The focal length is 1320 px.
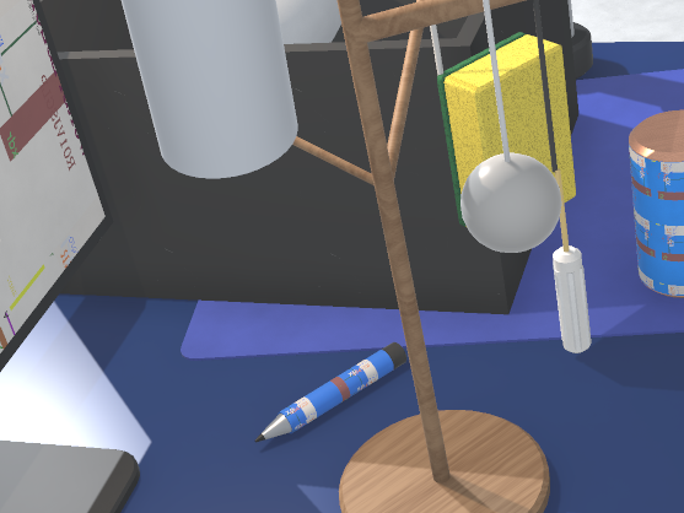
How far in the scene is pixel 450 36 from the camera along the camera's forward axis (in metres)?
1.189

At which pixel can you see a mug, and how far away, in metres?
[209, 55], 0.551 metres

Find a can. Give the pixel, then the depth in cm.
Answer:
(682, 203), 90.9 cm

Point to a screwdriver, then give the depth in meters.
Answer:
(570,290), 0.749 meters

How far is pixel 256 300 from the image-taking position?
1052 mm

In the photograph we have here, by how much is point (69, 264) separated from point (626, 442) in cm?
41.5

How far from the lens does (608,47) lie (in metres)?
1.310

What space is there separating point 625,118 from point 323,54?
1.282ft

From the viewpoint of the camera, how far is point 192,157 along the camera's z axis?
0.587 m

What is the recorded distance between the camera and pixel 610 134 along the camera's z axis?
1.167 metres

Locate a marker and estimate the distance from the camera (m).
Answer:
(335, 392), 0.924 m

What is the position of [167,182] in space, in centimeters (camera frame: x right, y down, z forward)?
(-13.3, -5.7, 100.9)

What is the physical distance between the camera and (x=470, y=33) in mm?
875

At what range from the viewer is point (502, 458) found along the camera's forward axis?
0.840 meters

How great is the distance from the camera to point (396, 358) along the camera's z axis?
946 mm

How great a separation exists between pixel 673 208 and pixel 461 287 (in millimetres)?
164

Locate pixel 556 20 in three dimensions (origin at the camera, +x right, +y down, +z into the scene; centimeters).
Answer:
(17.9, -19.7, 110.7)
